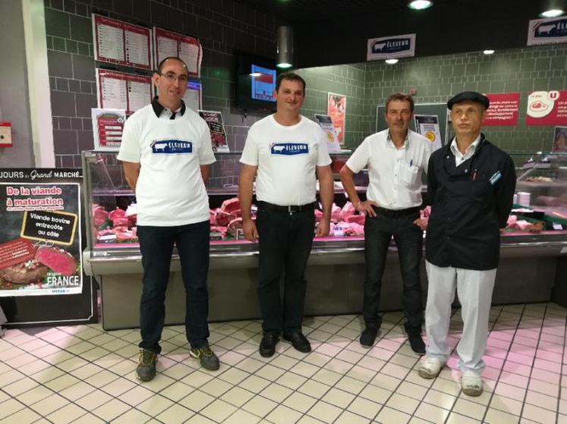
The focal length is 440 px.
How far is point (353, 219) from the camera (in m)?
3.906
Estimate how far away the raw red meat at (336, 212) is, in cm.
396.3
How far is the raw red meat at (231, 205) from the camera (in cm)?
367.8
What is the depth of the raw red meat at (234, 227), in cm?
344.5
